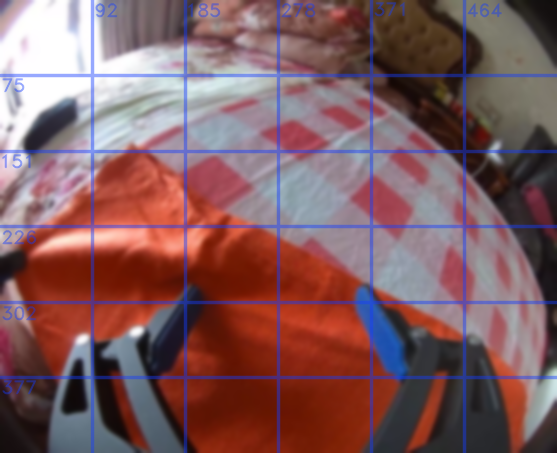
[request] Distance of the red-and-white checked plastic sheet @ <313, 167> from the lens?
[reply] Approx. 192 mm
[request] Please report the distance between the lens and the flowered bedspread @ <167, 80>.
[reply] Approx. 518 mm
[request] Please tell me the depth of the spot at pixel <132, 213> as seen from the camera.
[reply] Approx. 131 mm
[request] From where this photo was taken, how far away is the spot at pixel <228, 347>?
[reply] Approx. 100 mm
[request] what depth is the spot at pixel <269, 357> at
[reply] Approx. 100 mm
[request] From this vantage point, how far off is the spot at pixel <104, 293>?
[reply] Approx. 98 mm
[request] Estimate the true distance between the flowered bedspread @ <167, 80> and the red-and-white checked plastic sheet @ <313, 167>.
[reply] Approx. 688 mm
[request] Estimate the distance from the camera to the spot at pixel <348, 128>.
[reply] Approx. 249 mm
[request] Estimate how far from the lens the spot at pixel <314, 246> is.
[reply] Approx. 148 mm
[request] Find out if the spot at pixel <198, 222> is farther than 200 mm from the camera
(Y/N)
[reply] N
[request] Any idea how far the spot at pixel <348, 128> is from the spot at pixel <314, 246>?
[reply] Approx. 188 mm
